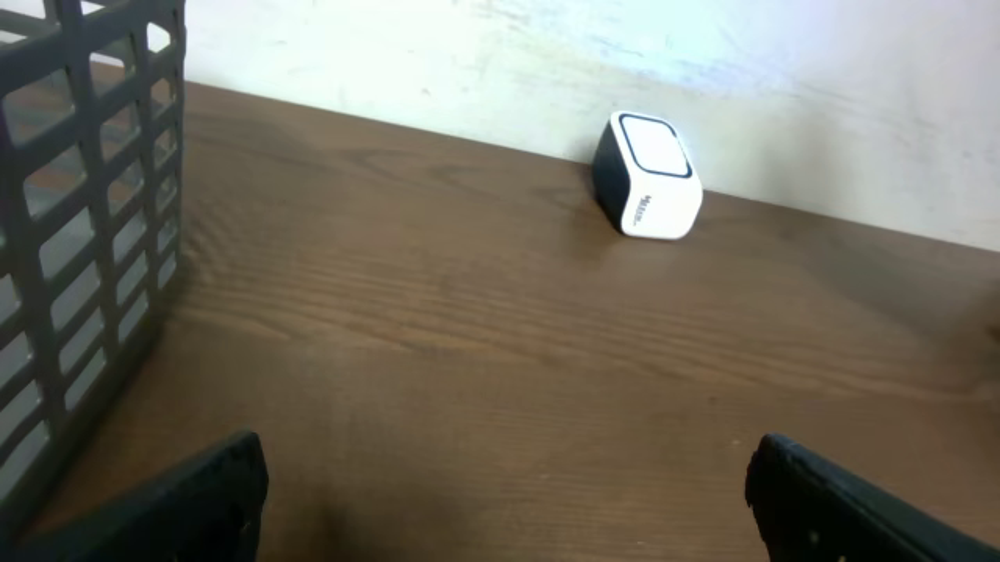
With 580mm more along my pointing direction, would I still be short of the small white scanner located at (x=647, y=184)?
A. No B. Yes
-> A
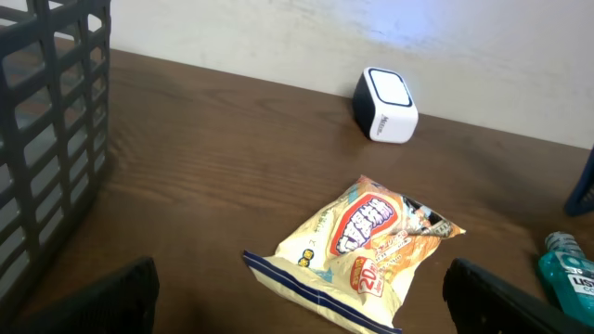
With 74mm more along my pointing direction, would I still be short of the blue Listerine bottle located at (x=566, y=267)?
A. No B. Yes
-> B
